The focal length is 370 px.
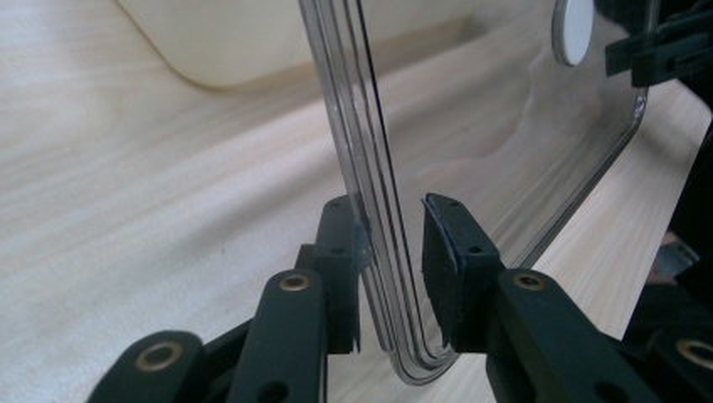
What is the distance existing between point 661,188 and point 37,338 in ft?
1.346

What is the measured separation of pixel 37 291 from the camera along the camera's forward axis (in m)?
0.123

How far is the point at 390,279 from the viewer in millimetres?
97

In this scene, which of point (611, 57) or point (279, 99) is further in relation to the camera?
point (611, 57)

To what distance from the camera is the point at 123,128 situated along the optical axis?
0.530 feet

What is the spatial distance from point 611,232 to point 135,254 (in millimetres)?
285

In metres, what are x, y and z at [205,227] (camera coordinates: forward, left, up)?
(0.154, 0.064, -0.011)

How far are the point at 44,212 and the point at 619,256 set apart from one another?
0.314m

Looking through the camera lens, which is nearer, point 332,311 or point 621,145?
point 332,311

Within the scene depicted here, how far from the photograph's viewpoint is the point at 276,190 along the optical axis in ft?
0.572

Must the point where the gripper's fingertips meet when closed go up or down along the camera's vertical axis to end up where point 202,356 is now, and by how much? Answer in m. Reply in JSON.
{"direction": "down", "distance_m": 0.017}

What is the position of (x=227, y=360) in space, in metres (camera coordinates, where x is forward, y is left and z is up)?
(0.065, 0.023, -0.029)

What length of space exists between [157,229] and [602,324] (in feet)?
0.775

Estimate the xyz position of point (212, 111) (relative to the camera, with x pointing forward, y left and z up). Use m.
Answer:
(0.183, 0.072, 0.045)

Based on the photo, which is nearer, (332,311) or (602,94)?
(332,311)

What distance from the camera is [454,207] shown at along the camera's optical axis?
0.333 ft

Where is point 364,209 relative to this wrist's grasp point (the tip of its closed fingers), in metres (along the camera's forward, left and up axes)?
(-0.025, 0.008, 0.006)

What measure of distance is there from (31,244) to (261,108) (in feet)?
0.372

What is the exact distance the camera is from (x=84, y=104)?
16.0cm

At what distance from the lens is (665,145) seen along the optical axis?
0.348 m

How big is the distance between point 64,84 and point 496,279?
0.636 feet

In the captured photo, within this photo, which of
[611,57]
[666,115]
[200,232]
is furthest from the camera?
[666,115]

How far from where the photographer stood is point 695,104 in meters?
0.429

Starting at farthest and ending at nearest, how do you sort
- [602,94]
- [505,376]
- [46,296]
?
[602,94] → [46,296] → [505,376]

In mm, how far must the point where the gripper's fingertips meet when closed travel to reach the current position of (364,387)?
75

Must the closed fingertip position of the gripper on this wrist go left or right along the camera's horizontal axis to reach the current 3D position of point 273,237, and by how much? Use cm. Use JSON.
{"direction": "left", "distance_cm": 4.7}

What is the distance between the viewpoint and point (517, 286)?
0.233 ft
